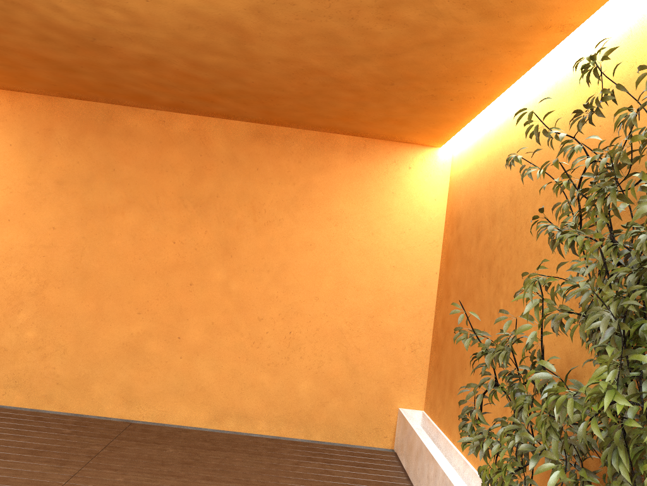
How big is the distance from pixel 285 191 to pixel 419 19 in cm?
279

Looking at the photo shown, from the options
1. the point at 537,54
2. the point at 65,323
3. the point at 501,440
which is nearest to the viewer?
the point at 501,440

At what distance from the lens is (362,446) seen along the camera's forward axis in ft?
17.8

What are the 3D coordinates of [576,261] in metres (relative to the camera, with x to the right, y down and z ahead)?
(1.13, 0.08, 2.51)

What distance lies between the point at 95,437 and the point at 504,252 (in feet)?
11.9

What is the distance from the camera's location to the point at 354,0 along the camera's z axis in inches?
112

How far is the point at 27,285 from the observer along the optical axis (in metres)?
5.38

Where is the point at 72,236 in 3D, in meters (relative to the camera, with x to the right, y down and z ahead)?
(-2.42, -0.06, 5.42)

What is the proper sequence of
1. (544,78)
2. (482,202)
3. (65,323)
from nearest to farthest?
1. (544,78)
2. (482,202)
3. (65,323)

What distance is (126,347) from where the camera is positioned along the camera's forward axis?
539 centimetres

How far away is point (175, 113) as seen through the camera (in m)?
5.52

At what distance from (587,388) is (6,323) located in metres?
5.32

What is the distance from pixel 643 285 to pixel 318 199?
12.9ft

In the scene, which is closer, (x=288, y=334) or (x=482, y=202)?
(x=482, y=202)

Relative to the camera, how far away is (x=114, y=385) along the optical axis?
5367 millimetres

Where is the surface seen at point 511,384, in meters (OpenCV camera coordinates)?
(0.74, 0.55, 2.19)

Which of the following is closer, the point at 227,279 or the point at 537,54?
the point at 537,54

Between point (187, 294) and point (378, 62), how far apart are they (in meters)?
2.98

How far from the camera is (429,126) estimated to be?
4.93 m

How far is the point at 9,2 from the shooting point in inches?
134

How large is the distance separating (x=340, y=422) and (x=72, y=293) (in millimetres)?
2869

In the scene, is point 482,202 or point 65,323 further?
point 65,323

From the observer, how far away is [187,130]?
217 inches
